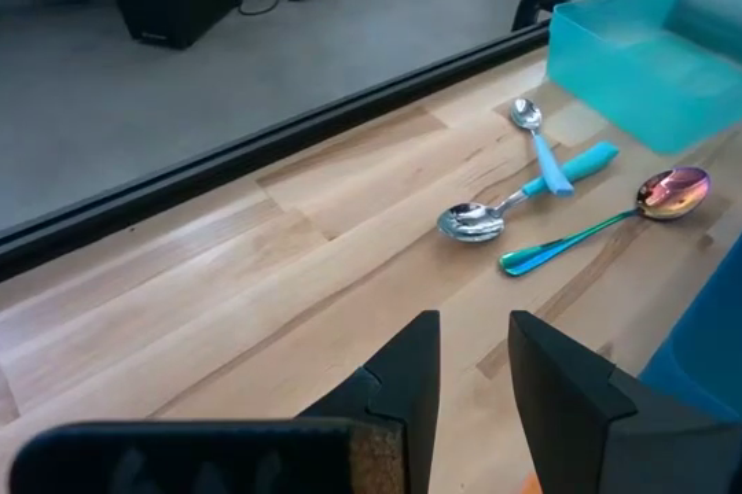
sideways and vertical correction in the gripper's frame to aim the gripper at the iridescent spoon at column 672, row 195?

You'd move 0.175 meters right and 0.022 meters down.

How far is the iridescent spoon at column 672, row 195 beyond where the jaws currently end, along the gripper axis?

0.245 meters or so.

